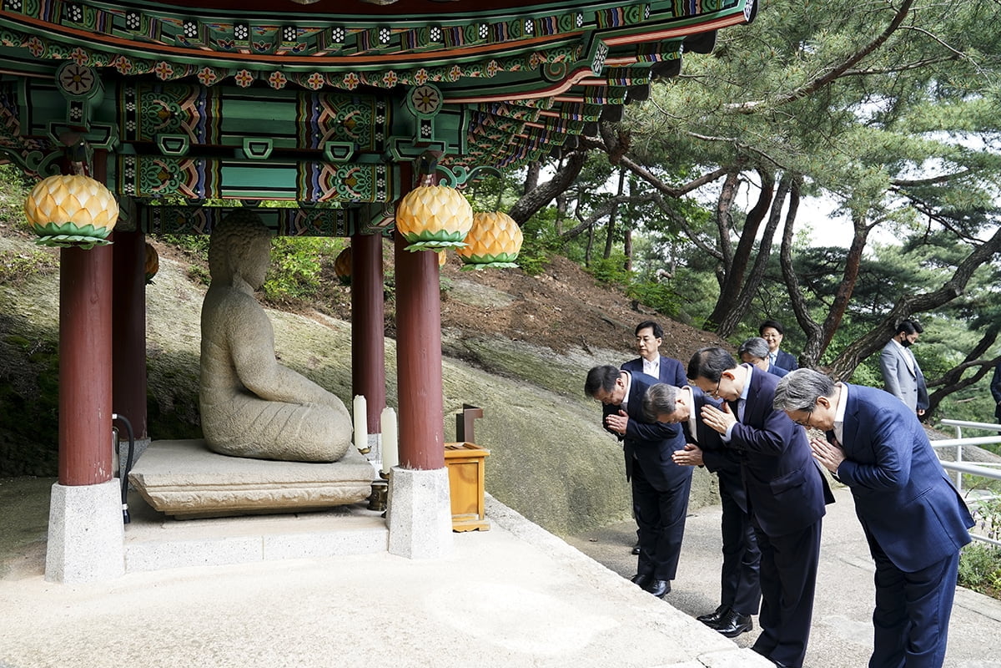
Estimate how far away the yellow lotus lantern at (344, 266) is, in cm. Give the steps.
Opposite edges: (346, 247), (345, 285)
True size: about 38.7 cm
Size in the image = sqrt((346 - 345)^2 + (285 - 247)^2) = 38 px
Focal length: about 830 px
Depth = focal length * true size / size in the image = 830 * 38.7 / 38 = 845.3 cm
